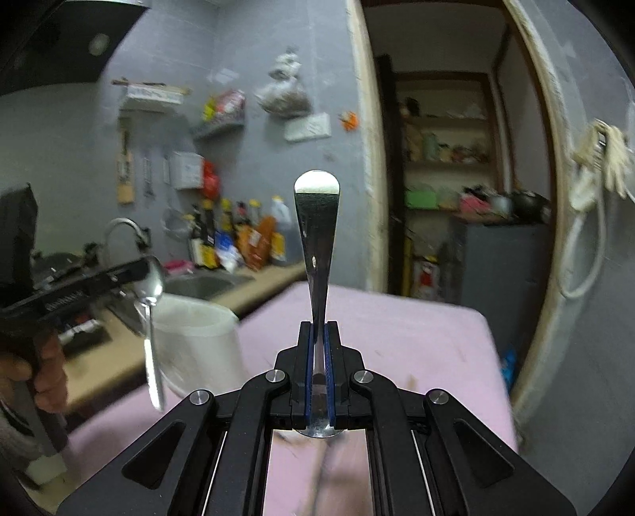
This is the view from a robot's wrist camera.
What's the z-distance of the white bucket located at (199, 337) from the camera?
220mm
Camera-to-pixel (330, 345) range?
100mm
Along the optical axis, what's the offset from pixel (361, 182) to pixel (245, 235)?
190mm
